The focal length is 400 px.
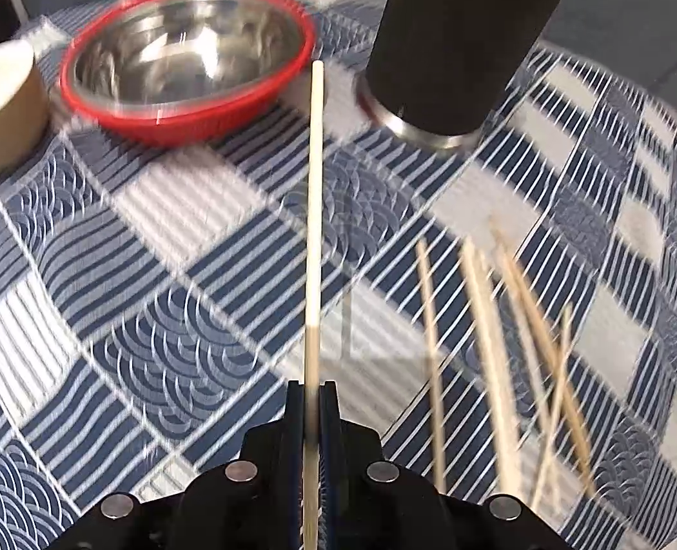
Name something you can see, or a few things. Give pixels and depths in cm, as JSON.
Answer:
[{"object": "tall black holder", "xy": [463, 31], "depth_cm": 20.3}, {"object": "red basket", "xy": [186, 63], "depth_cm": 26.7}]

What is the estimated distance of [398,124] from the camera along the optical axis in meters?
0.29

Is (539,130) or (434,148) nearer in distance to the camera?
(434,148)

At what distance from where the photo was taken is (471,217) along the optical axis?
27.9cm

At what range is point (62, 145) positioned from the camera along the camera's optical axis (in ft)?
0.77

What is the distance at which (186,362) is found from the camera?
0.20m

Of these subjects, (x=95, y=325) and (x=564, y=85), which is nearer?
(x=95, y=325)

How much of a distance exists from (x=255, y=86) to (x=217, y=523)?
0.22m

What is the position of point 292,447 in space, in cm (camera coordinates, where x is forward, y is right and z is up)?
(8.4, -1.0, -3.9)

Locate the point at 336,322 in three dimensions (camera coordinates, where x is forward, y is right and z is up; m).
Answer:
(0.227, -0.001, -0.027)

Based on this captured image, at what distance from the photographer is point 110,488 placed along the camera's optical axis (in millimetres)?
163

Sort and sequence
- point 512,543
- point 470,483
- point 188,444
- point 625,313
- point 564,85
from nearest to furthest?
point 512,543, point 188,444, point 470,483, point 625,313, point 564,85

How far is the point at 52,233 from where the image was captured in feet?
0.69

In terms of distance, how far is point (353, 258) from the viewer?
0.806ft

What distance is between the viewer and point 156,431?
18.0 centimetres

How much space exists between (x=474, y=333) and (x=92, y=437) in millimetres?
237

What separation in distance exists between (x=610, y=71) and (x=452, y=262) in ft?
1.68

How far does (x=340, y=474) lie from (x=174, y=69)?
30.8cm
